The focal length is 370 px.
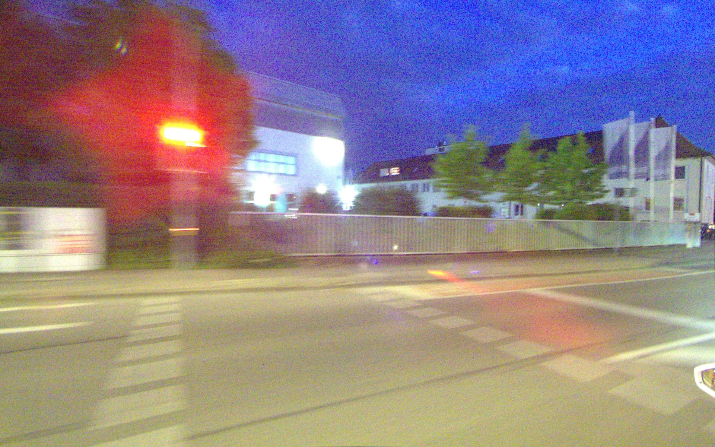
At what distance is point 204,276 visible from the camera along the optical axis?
8645mm

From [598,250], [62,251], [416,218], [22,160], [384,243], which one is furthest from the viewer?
[22,160]

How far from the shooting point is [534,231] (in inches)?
585

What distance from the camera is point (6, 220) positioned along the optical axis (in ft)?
27.0

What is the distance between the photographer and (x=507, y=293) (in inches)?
313

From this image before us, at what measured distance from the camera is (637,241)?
729 inches

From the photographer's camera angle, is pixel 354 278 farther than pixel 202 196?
No

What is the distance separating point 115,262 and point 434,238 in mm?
9283

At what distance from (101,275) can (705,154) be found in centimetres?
4630

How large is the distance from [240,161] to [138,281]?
1376 cm

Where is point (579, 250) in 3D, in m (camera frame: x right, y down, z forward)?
(9.47, 1.02, 15.87)

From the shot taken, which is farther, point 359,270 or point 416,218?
point 416,218

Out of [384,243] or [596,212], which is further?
[596,212]

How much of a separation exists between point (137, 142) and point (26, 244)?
4611 mm

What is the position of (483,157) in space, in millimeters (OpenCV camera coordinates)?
(5355, -2892, 15950)

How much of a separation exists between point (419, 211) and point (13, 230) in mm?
11930

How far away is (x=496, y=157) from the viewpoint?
52078mm

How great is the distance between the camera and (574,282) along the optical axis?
980cm

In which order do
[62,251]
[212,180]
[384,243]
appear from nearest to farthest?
[62,251] < [384,243] < [212,180]

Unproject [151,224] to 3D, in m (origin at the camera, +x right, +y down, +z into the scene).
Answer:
(-5.42, -0.05, 9.52)

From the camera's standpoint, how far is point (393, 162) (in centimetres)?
6534

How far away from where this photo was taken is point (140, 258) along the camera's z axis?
945 centimetres

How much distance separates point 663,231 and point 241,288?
2268 centimetres
